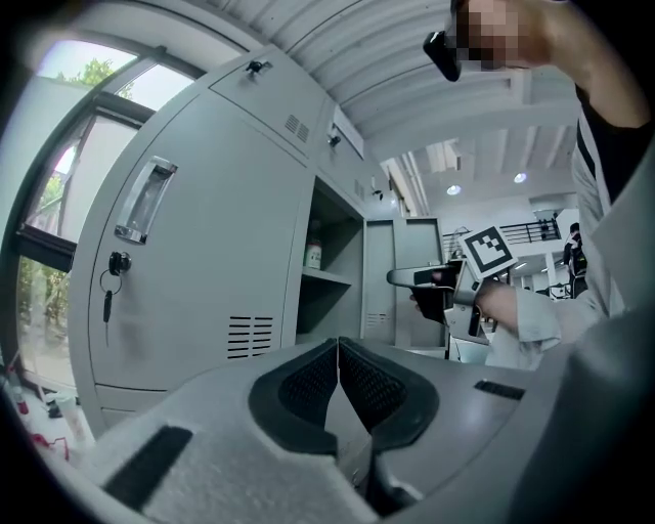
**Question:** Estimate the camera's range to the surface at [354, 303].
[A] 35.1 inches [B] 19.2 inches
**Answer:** B

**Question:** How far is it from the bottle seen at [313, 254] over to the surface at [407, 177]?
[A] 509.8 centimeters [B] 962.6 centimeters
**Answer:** A

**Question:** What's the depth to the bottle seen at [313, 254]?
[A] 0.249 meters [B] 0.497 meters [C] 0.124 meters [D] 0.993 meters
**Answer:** B

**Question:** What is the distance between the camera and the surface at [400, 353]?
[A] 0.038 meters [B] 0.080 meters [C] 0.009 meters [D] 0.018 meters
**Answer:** B

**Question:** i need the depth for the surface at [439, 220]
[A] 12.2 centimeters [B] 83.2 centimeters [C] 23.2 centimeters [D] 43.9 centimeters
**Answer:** D

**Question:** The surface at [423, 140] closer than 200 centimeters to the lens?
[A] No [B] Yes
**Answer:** B

